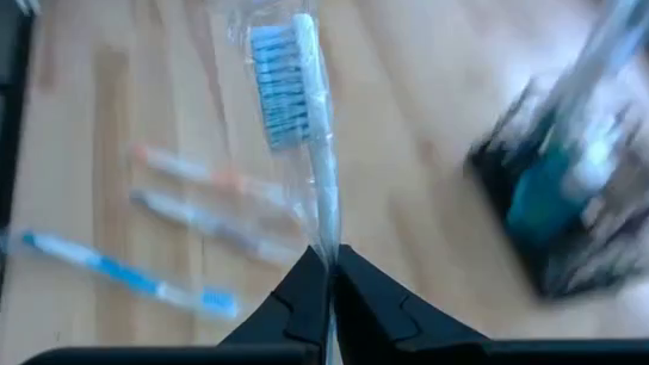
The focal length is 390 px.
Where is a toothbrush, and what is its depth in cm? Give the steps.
Location: (214, 302)
Edge pixels: (22, 240), (238, 311)
Size in the image = √((238 - 22)² + (311 - 240)²) = 227 px
Actual size ≈ 18.4 cm
Depth = focal length × actual size / size in the image = 390 × 18.4 / 227 = 31.6 cm
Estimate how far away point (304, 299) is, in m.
0.072
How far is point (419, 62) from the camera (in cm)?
44.2
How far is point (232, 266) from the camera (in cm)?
31.7
